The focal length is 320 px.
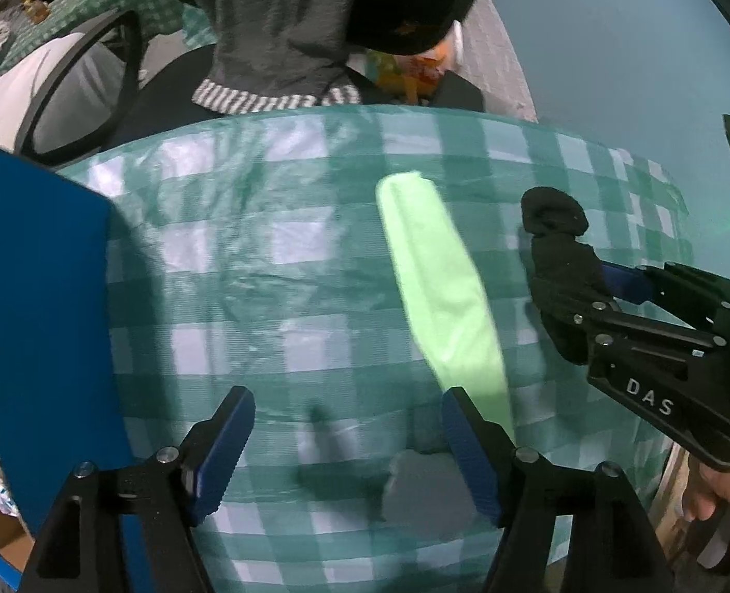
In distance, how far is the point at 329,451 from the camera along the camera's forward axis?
170mm

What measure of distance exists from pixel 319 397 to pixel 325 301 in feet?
0.17

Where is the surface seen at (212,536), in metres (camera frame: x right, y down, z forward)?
(-0.106, 0.171, 0.159)

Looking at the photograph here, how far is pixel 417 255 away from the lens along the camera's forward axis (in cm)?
17.0

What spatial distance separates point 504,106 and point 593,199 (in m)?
0.45

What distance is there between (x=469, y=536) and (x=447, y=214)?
0.749 feet

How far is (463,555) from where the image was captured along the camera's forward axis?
180mm

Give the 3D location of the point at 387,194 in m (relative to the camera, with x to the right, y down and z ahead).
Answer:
(0.013, -0.058, 0.173)

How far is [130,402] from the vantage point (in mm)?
155

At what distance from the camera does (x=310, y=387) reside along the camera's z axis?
0.556 feet

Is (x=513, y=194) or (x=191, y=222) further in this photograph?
(x=513, y=194)

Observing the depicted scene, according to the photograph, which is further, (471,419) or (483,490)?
(471,419)

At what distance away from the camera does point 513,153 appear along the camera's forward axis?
0.609 feet

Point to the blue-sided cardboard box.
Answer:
[37, 320]

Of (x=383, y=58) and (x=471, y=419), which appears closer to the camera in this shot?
(x=471, y=419)

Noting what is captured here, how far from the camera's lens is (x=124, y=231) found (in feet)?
0.51

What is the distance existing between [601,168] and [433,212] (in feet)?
0.58

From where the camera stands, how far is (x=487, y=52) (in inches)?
24.07
